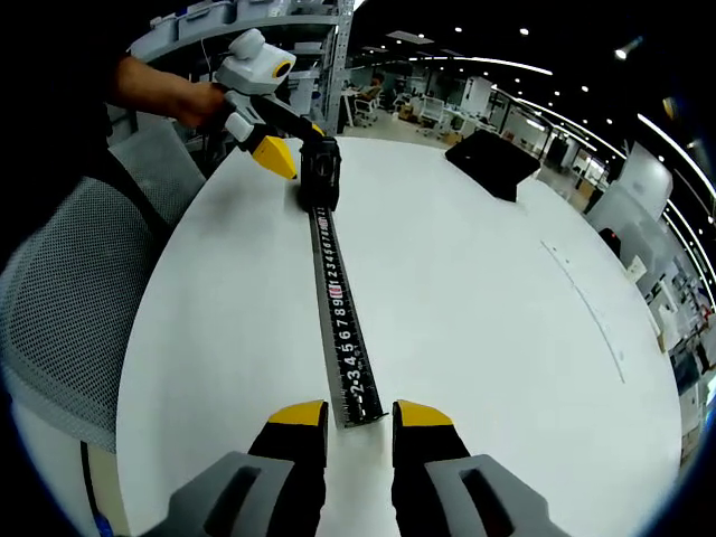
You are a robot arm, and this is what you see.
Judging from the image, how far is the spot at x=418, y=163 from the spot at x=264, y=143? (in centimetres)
36.7 cm.
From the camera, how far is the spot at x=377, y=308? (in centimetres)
19.6 cm.
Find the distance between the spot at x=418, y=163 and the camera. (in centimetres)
43.9 cm.
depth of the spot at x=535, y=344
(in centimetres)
18.8 cm.
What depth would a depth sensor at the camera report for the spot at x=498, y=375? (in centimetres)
16.5 cm.
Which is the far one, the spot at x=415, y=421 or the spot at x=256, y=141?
The spot at x=256, y=141.
